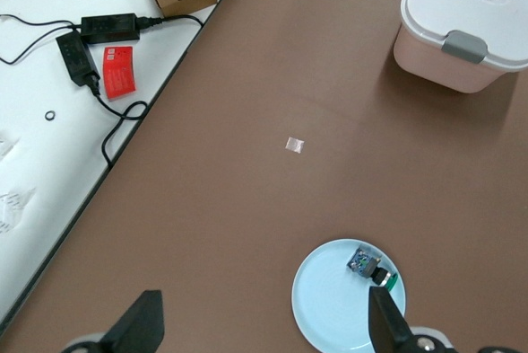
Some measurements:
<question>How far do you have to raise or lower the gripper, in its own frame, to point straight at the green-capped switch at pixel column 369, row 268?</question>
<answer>down: 0.141m</answer>
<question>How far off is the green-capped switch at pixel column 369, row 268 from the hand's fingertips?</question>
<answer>about 0.430m</answer>
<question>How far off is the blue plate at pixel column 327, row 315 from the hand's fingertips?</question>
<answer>about 0.447m</answer>
